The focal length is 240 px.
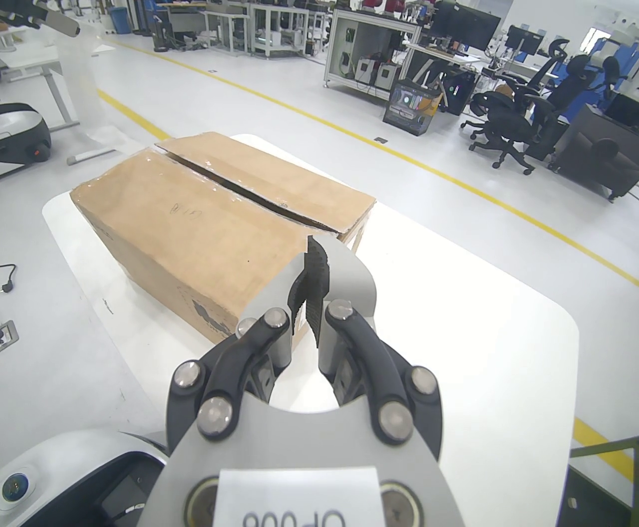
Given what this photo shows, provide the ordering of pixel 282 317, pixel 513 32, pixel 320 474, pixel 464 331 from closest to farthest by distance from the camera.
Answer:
1. pixel 320 474
2. pixel 282 317
3. pixel 464 331
4. pixel 513 32

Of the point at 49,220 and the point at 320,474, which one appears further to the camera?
the point at 49,220

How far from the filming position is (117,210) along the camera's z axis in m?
0.27

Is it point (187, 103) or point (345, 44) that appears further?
point (345, 44)

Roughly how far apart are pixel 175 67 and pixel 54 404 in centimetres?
427.8

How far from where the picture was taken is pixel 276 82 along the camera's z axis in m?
3.27

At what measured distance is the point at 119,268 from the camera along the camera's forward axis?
40.2 cm

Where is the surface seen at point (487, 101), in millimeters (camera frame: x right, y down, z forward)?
(1981, -1730, 2528)

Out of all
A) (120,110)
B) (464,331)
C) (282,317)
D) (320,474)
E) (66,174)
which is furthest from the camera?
(120,110)

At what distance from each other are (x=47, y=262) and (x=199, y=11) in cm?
529.7

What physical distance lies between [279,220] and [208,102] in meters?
2.99

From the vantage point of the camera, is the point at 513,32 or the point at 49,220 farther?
the point at 513,32

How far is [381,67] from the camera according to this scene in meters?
2.87

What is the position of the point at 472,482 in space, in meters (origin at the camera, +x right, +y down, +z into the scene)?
(0.196, 0.278, 0.265)

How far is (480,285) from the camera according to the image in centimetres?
46.6

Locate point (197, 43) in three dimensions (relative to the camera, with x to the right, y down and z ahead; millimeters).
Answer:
(-2127, -3957, 4229)

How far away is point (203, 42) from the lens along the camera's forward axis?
4334 millimetres

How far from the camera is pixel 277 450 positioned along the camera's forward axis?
52 millimetres

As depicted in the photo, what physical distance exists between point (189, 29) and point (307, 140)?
14.069 feet

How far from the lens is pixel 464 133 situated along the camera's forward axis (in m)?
2.82

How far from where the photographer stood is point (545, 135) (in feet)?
7.59

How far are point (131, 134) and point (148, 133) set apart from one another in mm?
129

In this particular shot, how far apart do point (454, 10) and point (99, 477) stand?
3951 mm
